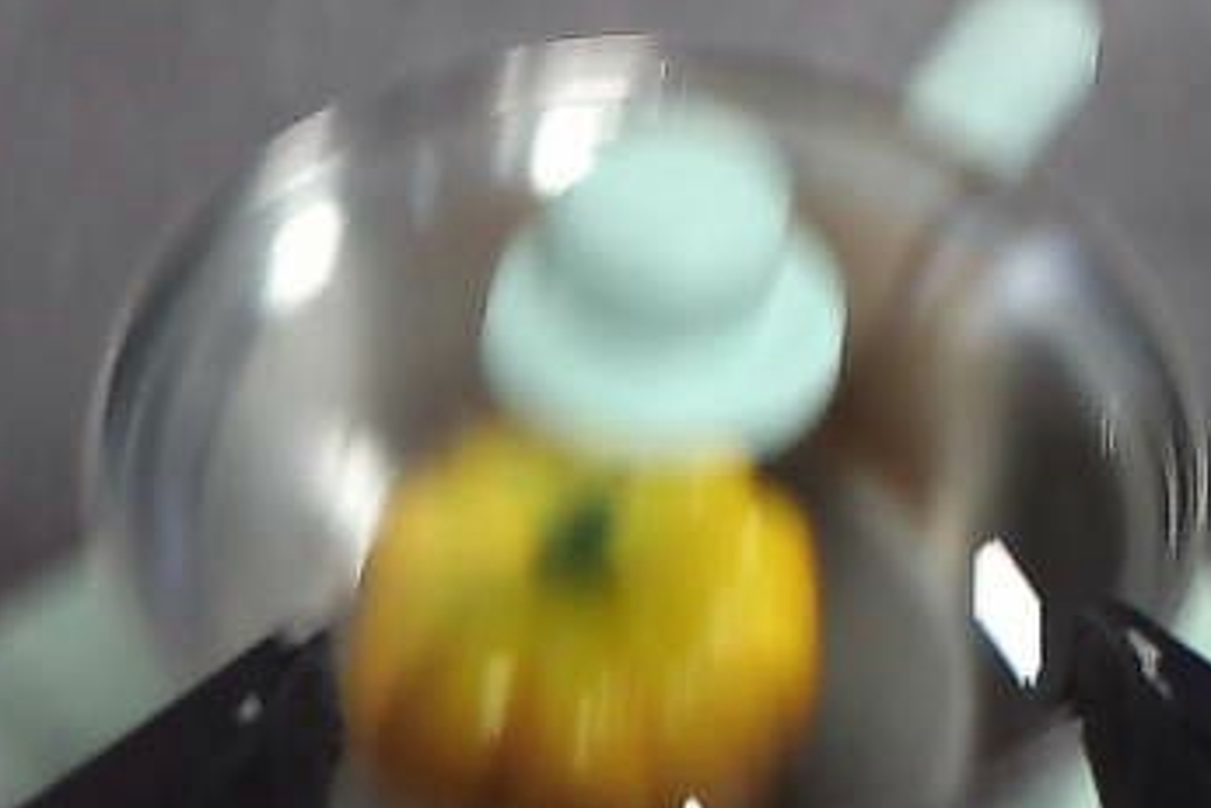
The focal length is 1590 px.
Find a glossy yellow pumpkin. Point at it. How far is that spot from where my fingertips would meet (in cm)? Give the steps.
Where the fingertips would meet: pixel (725, 663), depth ≈ 12.3 cm
Glossy yellow pumpkin: pixel (582, 655), depth ≈ 23.5 cm
Ahead = object depth - fingertip depth = 23.5 - 12.3 = 11.2 cm
Right of the fingertips ≈ -2.0 cm
Down from the fingertips ≈ 2.6 cm
Total distance = √(ahead² + right² + down²) = √(11.2² + (-2.0)² + 2.6²) = 11.7 cm
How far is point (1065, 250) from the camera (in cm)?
24.9
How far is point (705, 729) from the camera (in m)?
0.235
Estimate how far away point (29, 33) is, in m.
0.495
